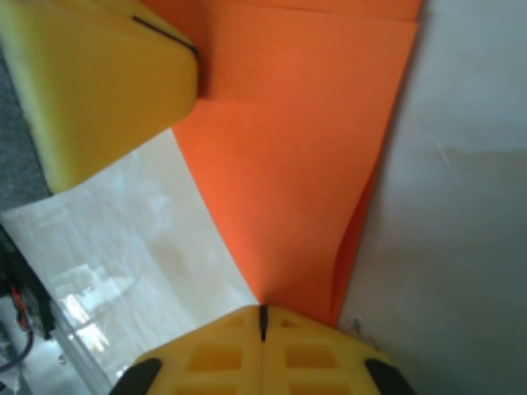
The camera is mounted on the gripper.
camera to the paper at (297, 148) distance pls The paper at (297, 148) is at a depth of 2.8 inches.
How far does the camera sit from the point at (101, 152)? From the viewpoint of this photo, the point at (101, 152) is 2.6 inches away.
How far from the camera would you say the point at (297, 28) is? The camera sees the point at (297, 28) at a depth of 2.5 inches.
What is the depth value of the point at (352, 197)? Looking through the camera, the point at (352, 197) is about 2.6 inches away.
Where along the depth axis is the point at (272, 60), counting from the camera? From the lens, the point at (272, 60) is about 2.7 inches away.
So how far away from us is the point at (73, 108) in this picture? Seen from the camera, the point at (73, 108) lies at a depth of 2.2 inches.
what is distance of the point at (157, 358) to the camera The point at (157, 358) is at a depth of 2.5 inches.
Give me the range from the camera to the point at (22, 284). The range from the camera to the point at (22, 284) is 12.9 inches.
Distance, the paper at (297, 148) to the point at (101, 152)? A straight line from the paper at (297, 148) to the point at (101, 152) would be 1.6 inches long.
